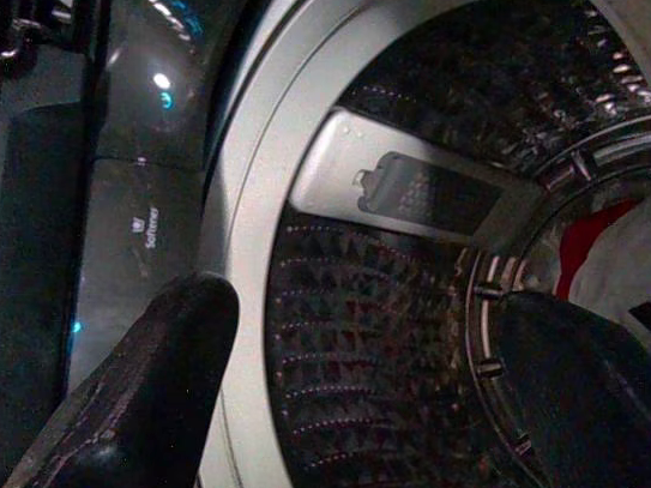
Prompt: Checking: how far is point (168, 261) from my camera right now? Round it.
Response: ~12 inches

Prompt: What's farther from the viewpoint: point (13, 245) or point (570, 312)?
Response: Point (13, 245)

Prompt: Between point (20, 95) and point (601, 160), which is at greater depth?
Response: Point (601, 160)

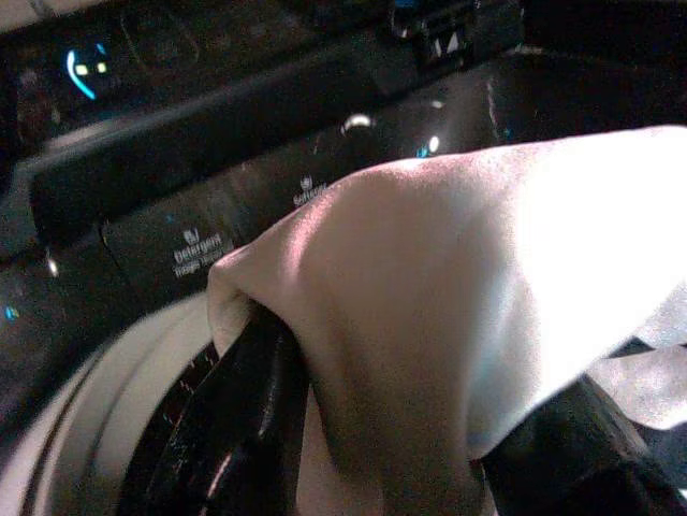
Prompt: Checking: how far is point (667, 155) from my camera right now? Round it.
Response: ~3 inches

Prompt: What's farther from the viewpoint: point (483, 237) or point (92, 244)?
Response: Point (92, 244)

Prompt: Between point (462, 471) and point (189, 239), which is at greater depth?
Response: Point (189, 239)

